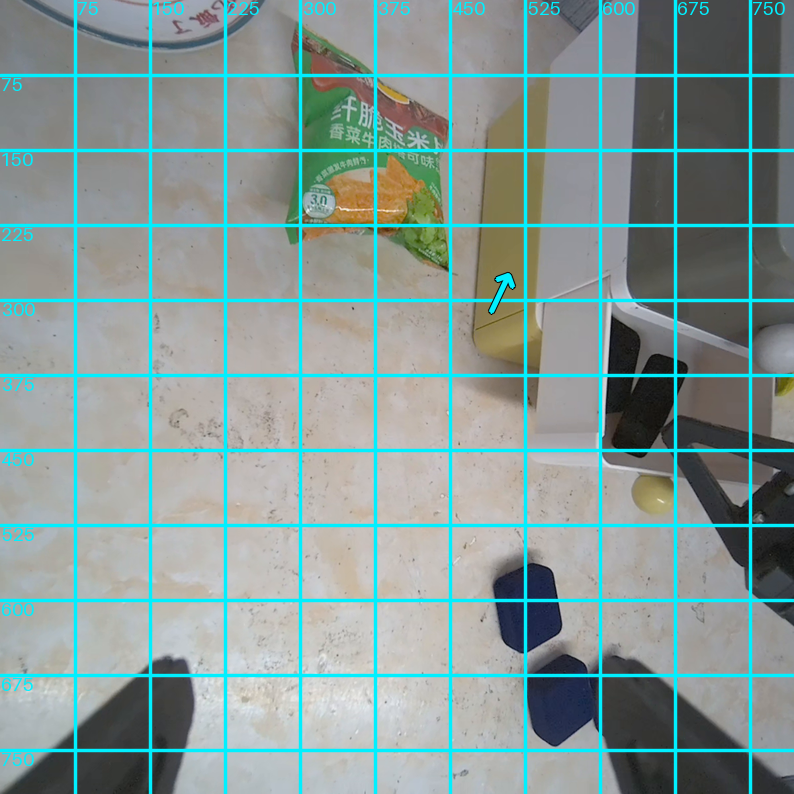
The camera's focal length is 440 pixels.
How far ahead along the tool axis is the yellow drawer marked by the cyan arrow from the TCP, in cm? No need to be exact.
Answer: about 29 centimetres
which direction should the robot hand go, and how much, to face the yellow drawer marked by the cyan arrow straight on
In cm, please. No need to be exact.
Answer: right 10 centimetres; up 3 centimetres
